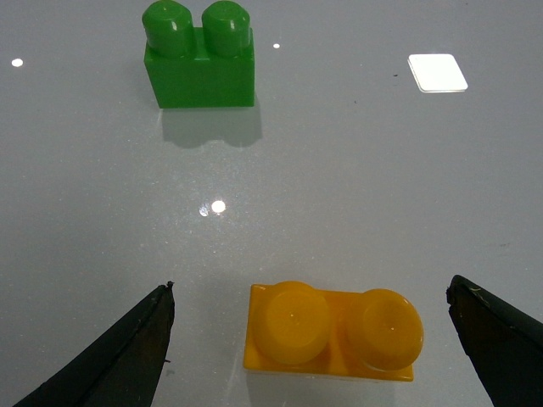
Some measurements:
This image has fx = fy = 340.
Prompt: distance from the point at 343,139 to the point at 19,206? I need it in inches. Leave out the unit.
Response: 8.2

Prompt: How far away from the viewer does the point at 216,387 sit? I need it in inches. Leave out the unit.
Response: 6.3

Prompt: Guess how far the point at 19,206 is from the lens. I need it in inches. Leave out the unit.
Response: 7.8

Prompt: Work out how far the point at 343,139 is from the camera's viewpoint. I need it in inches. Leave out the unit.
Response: 9.3

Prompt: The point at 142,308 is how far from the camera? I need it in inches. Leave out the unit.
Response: 3.4

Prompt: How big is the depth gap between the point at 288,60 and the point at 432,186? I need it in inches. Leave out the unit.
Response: 2.0

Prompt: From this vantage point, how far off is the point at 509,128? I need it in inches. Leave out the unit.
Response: 9.9

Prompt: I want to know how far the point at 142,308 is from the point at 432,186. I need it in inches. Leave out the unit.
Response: 7.8

